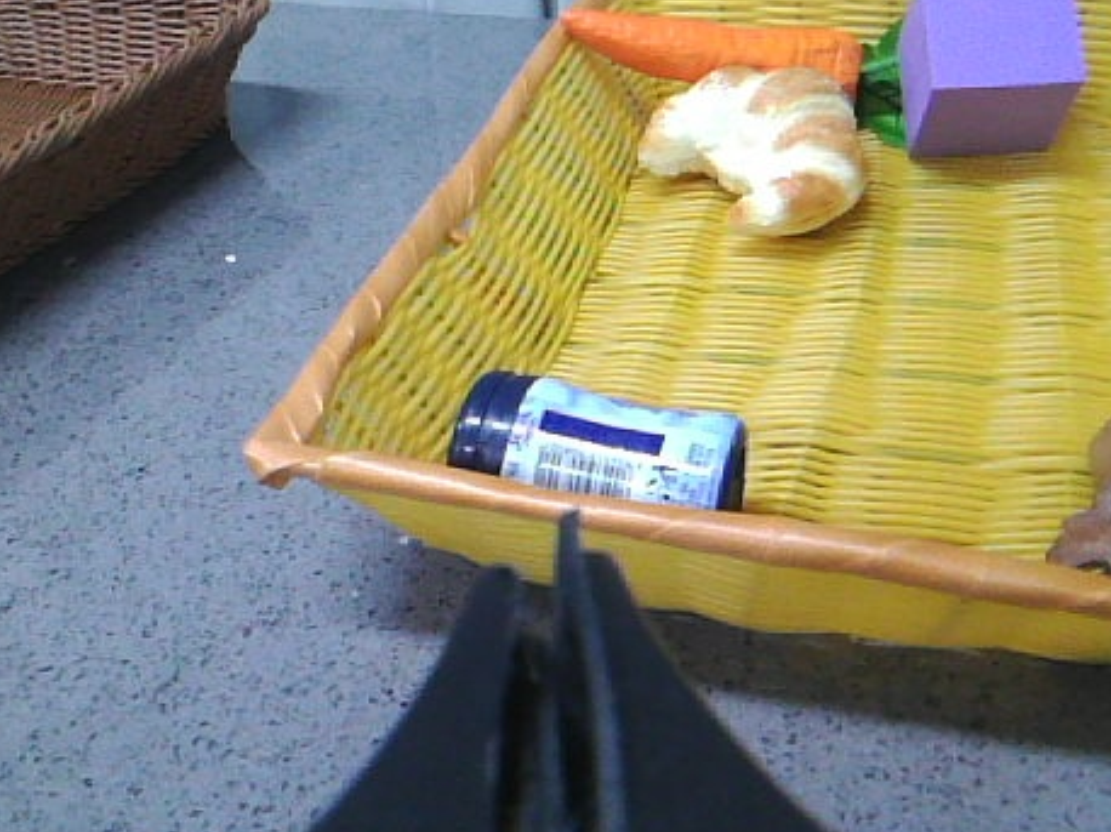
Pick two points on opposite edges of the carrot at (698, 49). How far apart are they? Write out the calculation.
Physical size ≈ 12.9 cm
Edges: (574, 39), (859, 63)
Size in the image = √((859 - 574)² + (63 - 39)²) = 286 px
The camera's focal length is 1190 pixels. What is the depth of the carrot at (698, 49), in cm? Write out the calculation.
Distance = focal length · physical size / size in the image = 1190 · 12.9 / 286 = 53.7 cm
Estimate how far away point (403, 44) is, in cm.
75.5
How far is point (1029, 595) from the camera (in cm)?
26.4
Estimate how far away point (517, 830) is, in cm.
7.6
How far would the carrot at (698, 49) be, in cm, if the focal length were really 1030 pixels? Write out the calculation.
Distance = focal length · physical size / size in the image = 1030 · 12.9 / 286 = 46.5 cm
